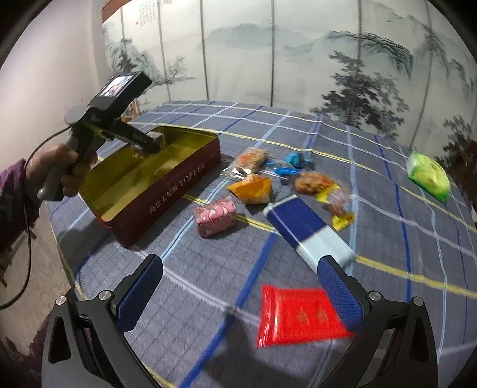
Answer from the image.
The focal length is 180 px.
If the image were flipped so that up becomes down, which side of the red packet @ column 298, row 316 would the pink snack be on, left or right?

Left.

If a grayscale depth render shows close things white and distant things black, which would be blacker, the pink snack or the red packet @ column 298, row 316?

The pink snack.

Switching sharp focus from the pink snack to the red packet @ column 298, row 316, should the focus distance move farther or nearer?

Nearer.

From the camera's view, to catch the pink snack before it topples sideways into the red packet @ column 298, row 316, put the support on its left or right side?

Right.

